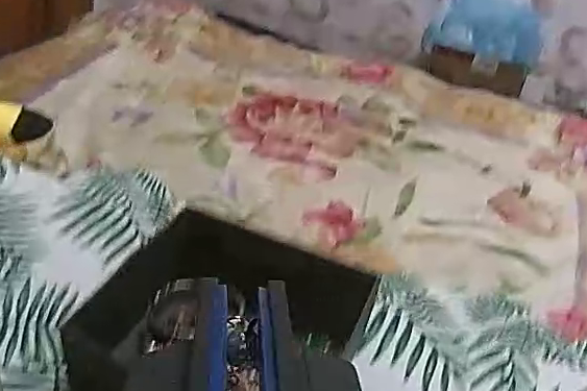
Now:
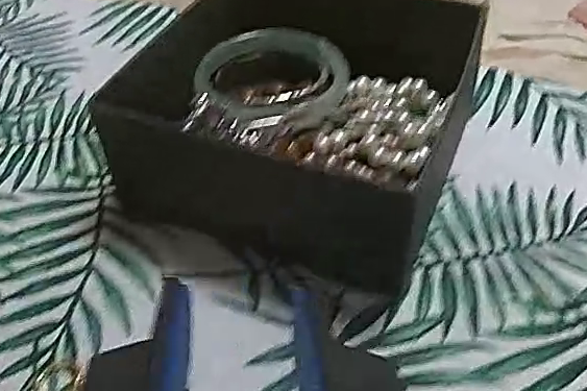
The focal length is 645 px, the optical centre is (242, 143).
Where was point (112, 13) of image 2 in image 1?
[74, 204]
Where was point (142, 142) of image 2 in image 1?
[93, 363]
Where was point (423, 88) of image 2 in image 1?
[322, 339]
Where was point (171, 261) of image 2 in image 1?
out of view
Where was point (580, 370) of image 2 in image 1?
out of view
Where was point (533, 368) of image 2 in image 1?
out of view
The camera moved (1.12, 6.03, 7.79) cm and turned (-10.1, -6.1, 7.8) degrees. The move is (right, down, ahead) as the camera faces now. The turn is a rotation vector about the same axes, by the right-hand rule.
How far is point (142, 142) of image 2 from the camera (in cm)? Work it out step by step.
Same point in image 1: (93, 363)
Lens distortion: too large to triangulate
Estimated depth ≈ 23.5 cm
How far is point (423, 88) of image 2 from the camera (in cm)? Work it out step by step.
Same point in image 1: (322, 339)
Lens distortion: too large to triangulate
Estimated depth ≈ 28.7 cm
